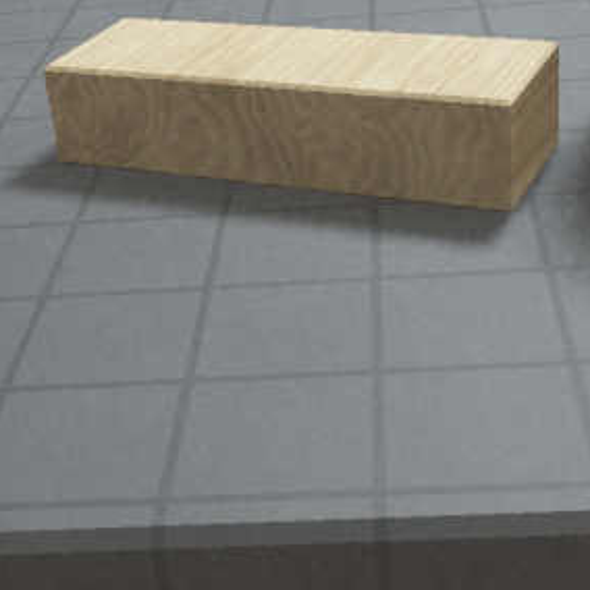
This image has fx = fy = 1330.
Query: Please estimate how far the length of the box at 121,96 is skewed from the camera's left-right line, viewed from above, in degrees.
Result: 25°
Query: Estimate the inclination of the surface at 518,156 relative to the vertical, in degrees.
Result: 0°
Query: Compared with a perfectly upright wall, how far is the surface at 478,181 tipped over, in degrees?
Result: 0°
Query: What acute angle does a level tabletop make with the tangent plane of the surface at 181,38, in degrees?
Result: 0°
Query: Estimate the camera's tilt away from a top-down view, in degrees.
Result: 61°
